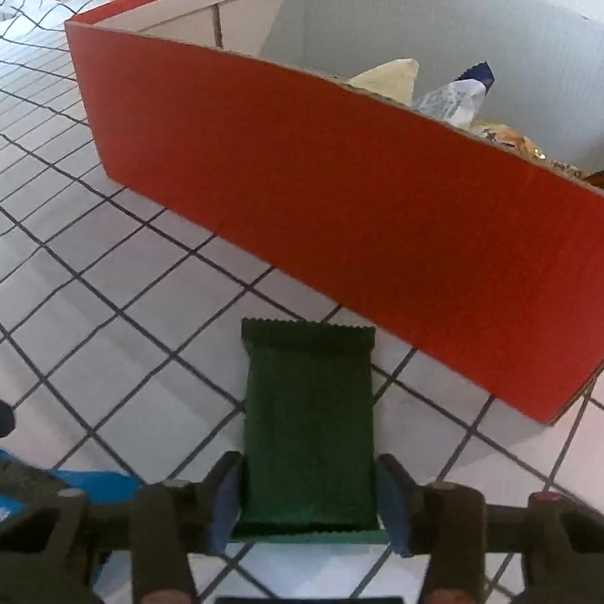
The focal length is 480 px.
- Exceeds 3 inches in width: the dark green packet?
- no
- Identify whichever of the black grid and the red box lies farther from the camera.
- the black grid
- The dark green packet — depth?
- 5.6 inches
